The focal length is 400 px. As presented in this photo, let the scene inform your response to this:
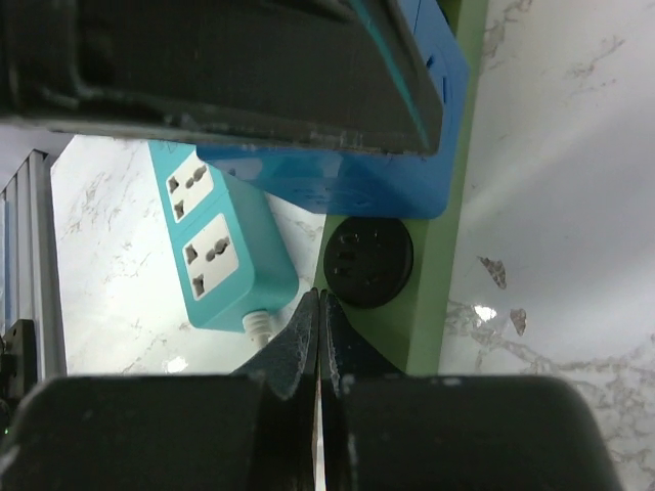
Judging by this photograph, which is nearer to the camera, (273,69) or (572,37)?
(273,69)

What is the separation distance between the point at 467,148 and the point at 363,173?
8.2 cm

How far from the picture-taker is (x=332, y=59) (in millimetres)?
73

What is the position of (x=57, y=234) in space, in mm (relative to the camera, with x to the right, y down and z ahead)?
(-258, -11, 381)

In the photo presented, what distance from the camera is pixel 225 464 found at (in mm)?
30

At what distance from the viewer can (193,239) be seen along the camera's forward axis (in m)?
0.21

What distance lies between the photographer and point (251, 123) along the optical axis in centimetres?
6.3

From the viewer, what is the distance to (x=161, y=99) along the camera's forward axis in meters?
0.05

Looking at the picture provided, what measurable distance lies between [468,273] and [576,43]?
9.8cm

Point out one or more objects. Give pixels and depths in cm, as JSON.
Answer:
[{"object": "black round socket", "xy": [368, 261], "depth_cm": 14.6}, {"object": "teal strip", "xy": [220, 246], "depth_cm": 20.0}]

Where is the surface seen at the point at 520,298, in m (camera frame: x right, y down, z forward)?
(0.071, 0.019, 0.145)

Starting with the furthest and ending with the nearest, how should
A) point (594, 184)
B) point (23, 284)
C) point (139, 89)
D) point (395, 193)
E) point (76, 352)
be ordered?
point (23, 284) > point (76, 352) > point (594, 184) > point (395, 193) > point (139, 89)

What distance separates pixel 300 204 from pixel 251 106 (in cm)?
8.1

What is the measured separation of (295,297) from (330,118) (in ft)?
0.45

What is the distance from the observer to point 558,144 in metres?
0.15

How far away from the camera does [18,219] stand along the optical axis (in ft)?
1.45

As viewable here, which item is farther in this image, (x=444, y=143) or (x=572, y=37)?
(x=572, y=37)

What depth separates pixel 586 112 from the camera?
0.476ft
